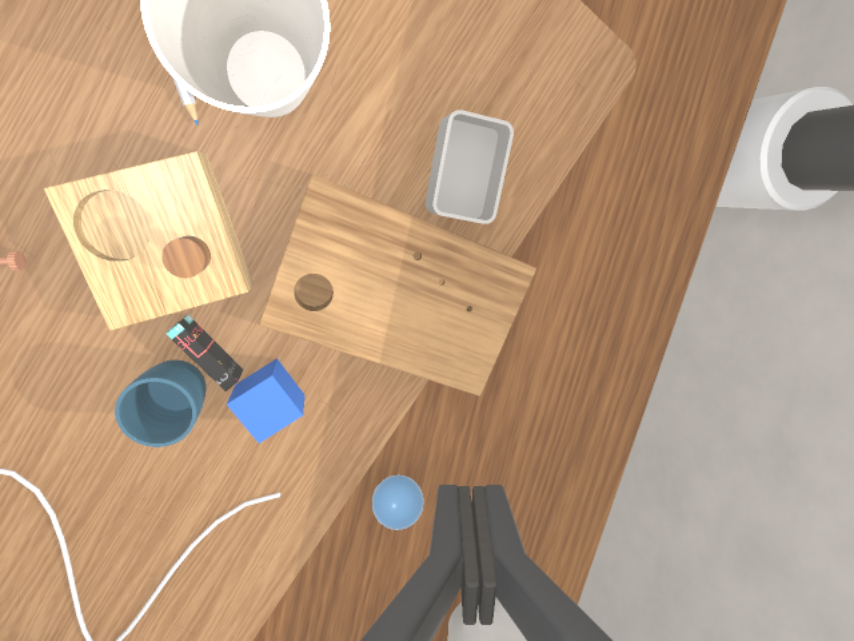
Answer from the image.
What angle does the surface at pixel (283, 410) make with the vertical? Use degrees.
90 degrees.
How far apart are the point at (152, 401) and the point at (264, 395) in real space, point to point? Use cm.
8.5 centimeters.
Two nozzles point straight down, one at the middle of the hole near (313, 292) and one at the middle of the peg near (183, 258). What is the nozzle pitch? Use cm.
7.7 centimeters.
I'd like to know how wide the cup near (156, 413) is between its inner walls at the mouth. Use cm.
4.1 centimeters.
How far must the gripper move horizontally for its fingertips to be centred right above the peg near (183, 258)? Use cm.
11.3 centimeters.
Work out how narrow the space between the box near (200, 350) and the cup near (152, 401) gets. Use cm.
0.9 centimeters.
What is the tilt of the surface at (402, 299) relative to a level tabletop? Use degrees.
0 degrees.
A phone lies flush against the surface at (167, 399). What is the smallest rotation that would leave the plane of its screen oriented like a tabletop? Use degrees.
1 degree.
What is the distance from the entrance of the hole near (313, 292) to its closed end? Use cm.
1.5 centimeters.
